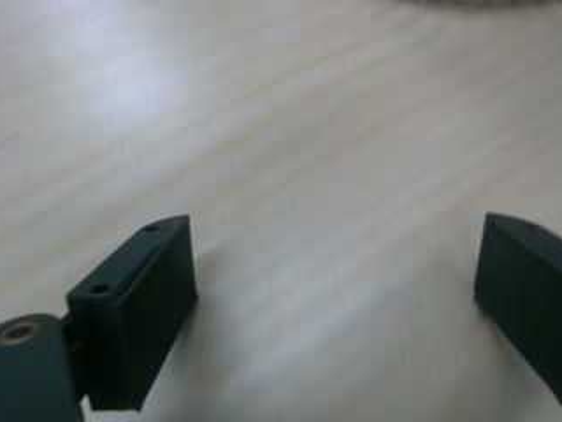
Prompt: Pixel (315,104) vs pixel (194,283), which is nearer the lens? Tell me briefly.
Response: Pixel (194,283) is nearer the lens.

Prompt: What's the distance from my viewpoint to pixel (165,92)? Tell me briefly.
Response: Depth: 14.3 cm.

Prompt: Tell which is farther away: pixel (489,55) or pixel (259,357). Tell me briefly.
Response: I'd go with pixel (489,55).

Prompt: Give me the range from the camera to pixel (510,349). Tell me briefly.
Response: Somewhere near 9.5 cm.

